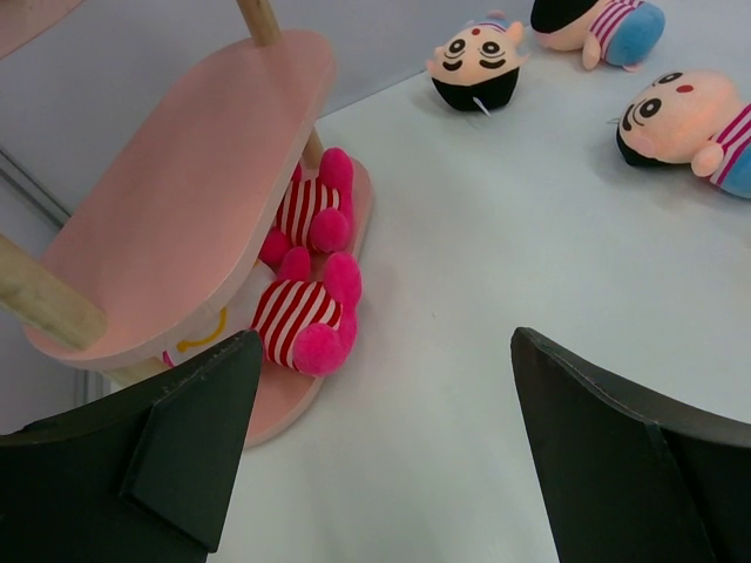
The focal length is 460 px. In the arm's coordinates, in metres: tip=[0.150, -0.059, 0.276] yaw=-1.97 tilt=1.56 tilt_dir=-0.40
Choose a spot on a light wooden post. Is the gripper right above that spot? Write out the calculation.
Light wooden post: at (259, 17)
Going straight down, the gripper lands at: (468, 519)
Offset right in the image ≈ -0.136 m
Offset up in the image ≈ 0.413 m
Image right, in the arm's axes = (cos(yaw), sin(yaw)) = (cos(-1.97), sin(-1.97)) = (-0.389, -0.921)
Image up, in the arm's axes = (-sin(yaw), cos(yaw)) = (0.921, -0.389)
Move = offset right · image right + offset up · image up = -0.136 · (-0.389, -0.921) + 0.413 · (0.921, -0.389) = (0.433, -0.035) m
New position = tip + move = (0.150, -0.059) + (0.433, -0.035) = (0.583, -0.094) m
Length of the move = √(0.433² + (-0.035)²) = 0.434 m
Lined up (within 0.02 m)? 0.434 ≥ 0.02, so no
